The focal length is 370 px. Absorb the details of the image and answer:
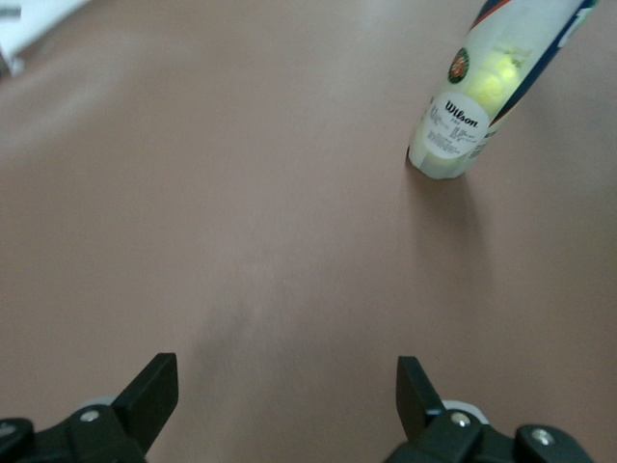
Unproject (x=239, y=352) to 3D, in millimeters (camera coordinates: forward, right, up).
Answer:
(274, -53, -86)

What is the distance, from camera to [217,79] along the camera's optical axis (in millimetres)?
442

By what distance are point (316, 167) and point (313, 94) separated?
4.95 inches

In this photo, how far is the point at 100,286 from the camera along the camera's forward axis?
0.918 feet

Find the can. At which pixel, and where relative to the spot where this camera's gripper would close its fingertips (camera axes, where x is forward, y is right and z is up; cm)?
[461,126], offset (19.3, 15.4, 16.7)

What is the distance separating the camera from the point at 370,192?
391 mm

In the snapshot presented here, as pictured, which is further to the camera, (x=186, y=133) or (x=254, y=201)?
(x=186, y=133)

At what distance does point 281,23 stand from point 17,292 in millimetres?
477

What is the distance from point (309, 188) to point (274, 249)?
83mm

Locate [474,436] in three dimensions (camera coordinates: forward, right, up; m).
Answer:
(0.099, 0.044, -0.054)

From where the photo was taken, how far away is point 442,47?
60.6cm

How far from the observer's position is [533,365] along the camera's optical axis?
1.045 feet

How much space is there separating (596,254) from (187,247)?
16.98 inches

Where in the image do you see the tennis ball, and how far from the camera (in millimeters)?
(492, 77), 316 millimeters

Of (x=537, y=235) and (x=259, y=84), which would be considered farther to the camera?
(x=259, y=84)

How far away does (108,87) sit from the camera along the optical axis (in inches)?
15.68

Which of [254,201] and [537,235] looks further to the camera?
[537,235]

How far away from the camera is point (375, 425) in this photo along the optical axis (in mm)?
266

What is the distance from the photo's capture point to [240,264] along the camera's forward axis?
0.314 metres
